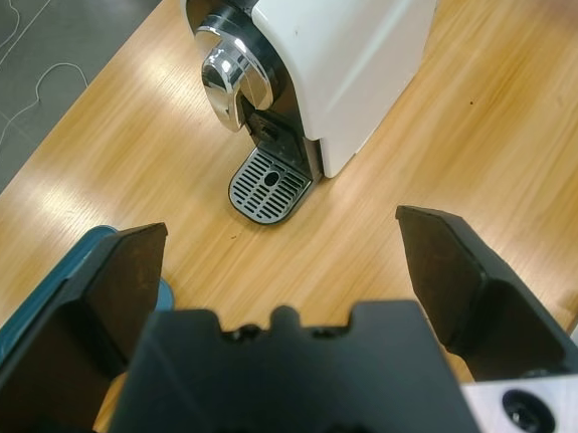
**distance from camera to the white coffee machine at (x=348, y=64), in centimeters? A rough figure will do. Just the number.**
23

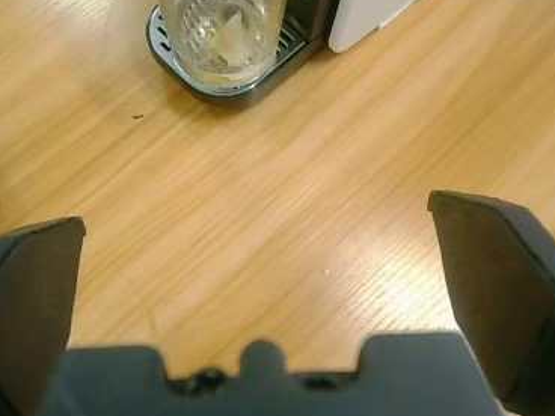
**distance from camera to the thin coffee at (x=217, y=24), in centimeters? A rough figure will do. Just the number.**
23

